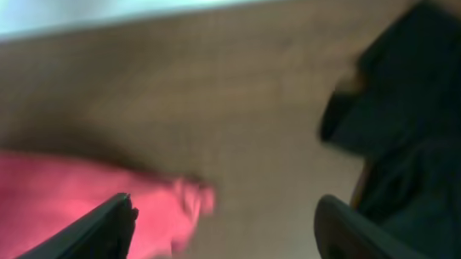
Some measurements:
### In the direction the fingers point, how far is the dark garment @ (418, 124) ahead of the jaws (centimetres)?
19.1

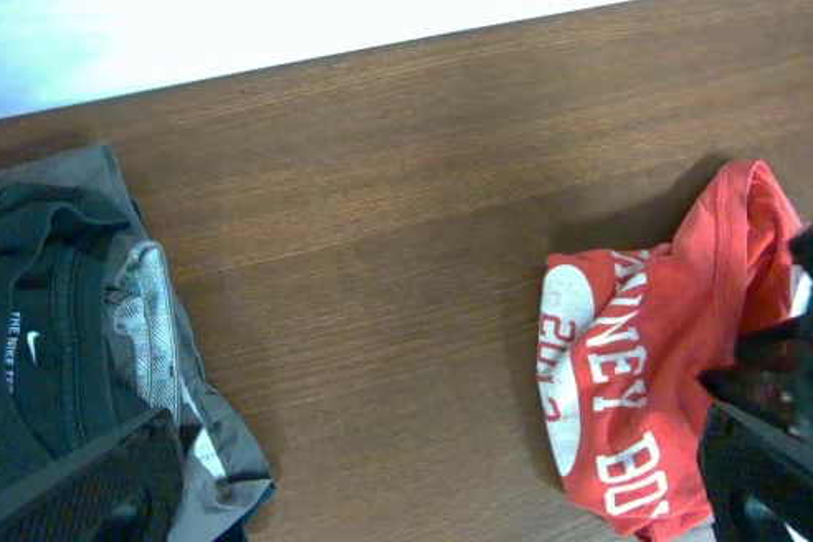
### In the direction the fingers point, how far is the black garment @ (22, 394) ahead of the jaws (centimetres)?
15.0

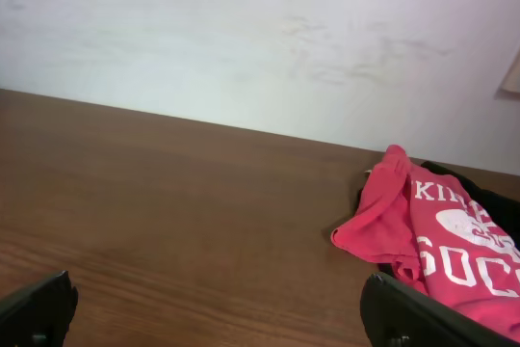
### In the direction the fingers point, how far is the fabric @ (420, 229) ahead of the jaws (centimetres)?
21.3

